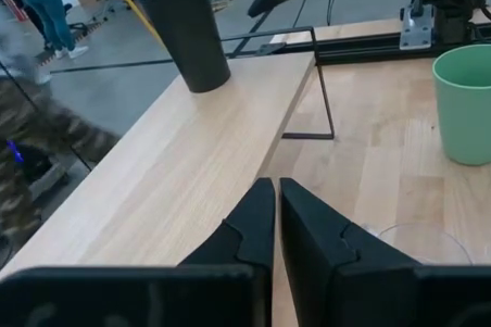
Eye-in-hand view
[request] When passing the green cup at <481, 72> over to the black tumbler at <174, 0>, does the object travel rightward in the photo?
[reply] No.
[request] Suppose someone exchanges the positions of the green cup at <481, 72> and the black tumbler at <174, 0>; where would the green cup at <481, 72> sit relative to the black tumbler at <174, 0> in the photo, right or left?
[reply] Left.
